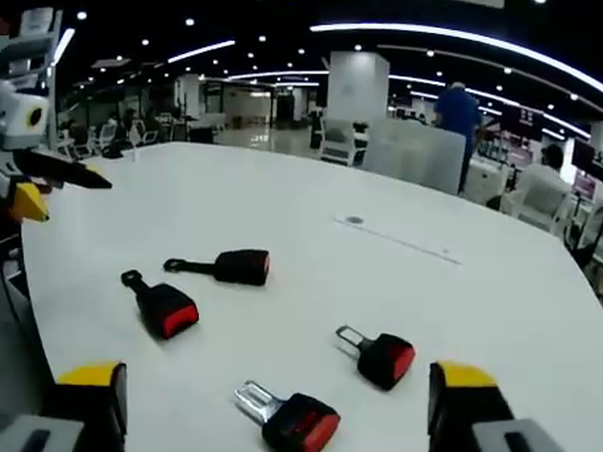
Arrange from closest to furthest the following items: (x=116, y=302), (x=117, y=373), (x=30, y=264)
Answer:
1. (x=117, y=373)
2. (x=116, y=302)
3. (x=30, y=264)

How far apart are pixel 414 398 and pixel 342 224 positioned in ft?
1.351

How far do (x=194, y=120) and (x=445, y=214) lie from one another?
20.343ft

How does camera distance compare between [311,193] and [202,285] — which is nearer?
[202,285]

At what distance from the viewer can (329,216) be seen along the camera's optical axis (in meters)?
0.622

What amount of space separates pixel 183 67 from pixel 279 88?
2466 millimetres

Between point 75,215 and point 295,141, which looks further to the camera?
point 295,141

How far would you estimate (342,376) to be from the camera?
0.240 meters

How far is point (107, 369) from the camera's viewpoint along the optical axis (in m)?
0.052

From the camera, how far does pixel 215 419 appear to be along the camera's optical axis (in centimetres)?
17.9

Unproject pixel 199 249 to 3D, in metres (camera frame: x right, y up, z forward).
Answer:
(-0.167, -0.038, 0.434)

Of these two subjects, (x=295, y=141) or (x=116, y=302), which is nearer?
(x=116, y=302)

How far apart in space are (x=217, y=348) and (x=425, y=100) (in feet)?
23.042

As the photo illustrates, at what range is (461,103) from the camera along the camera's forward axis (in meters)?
2.038

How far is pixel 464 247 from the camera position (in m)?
0.556

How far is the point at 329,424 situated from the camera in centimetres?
16.8

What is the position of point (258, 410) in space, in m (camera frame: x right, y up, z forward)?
(-0.031, -0.153, 0.193)

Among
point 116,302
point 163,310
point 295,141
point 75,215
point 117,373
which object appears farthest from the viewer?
point 295,141

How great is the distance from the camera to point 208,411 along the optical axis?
0.185 m

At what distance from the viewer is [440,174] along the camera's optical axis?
105.8 cm

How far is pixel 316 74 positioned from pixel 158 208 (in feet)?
20.504

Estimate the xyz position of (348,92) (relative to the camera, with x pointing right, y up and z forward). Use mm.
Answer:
(1026, 2738, 5240)

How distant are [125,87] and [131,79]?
0.782 feet
